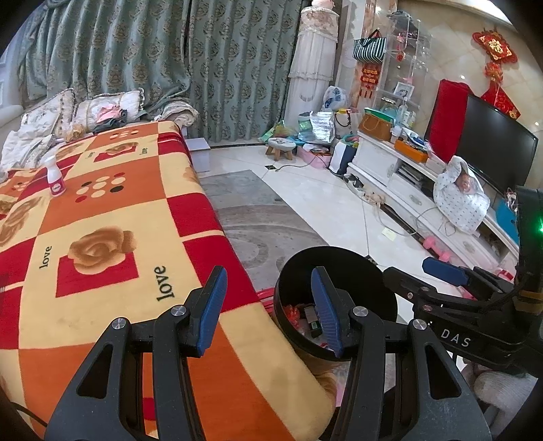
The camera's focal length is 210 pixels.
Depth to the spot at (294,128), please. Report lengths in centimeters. 205.1 cm
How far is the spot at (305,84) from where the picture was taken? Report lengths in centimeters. 184.3 cm
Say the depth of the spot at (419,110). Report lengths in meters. 1.259 m
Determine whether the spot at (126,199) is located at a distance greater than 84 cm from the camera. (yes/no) no
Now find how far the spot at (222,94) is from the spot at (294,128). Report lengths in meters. 0.841 m
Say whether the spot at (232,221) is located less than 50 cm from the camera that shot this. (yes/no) no
